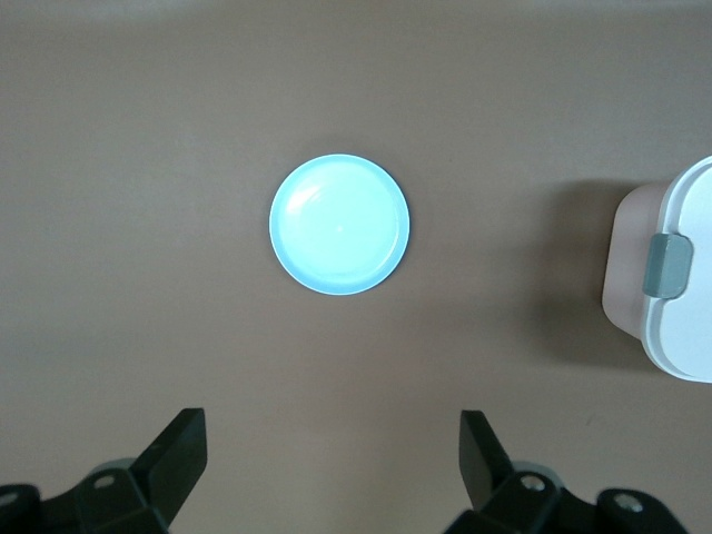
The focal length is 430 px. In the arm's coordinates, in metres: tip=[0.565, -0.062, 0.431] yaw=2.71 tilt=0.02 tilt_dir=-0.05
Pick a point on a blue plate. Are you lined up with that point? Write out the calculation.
Blue plate: at (339, 221)
Where the gripper would land: (358, 287)
Offset right in the picture ≈ -0.024 m
Offset up in the picture ≈ 0.089 m
Picture right, in the arm's axes = (cos(yaw), sin(yaw)) = (cos(2.71), sin(2.71)) = (-0.908, 0.418)
Picture up, in the arm's axes = (-sin(yaw), cos(yaw)) = (-0.418, -0.908)
Move = offset right × picture right + offset up × picture up = -0.024 × (-0.908, 0.418) + 0.089 × (-0.418, -0.908) = (-0.015, -0.091) m
Goal = tip + move = (0.565, -0.062) + (-0.015, -0.091) = (0.550, -0.153) m
Distance to move = √((-0.015)² + (-0.091)²) = 0.092 m
Lined up (within 0.02 m)? 0.092 ≥ 0.02, so no
